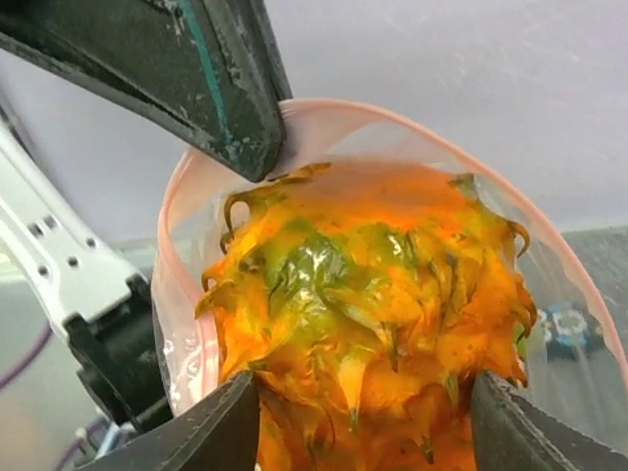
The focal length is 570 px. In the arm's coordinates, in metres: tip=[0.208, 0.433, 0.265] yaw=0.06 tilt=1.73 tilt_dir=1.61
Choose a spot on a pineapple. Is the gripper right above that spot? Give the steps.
Pineapple: pixel (367, 300)
Spot straight below the gripper: (364, 380)
Error right in the image ≈ 0.005 m
Error up in the image ≈ 0.002 m
Image right, in the arm's axes = (cos(yaw), sin(yaw)) = (cos(0.06), sin(0.06)) = (0.998, 0.060)
Image up, in the arm's axes = (-sin(yaw), cos(yaw)) = (-0.060, 0.998)
Move = error right × image right + error up × image up = 0.005 × (0.998, 0.060) + 0.002 × (-0.060, 0.998) = (0.005, 0.002) m
New position = tip + move = (0.208, 0.433) + (0.005, 0.002) = (0.213, 0.435) m
Length of the move = √(0.005² + 0.002²) = 0.005 m
Lined up (within 0.02 m)? 0.005 < 0.02, so yes
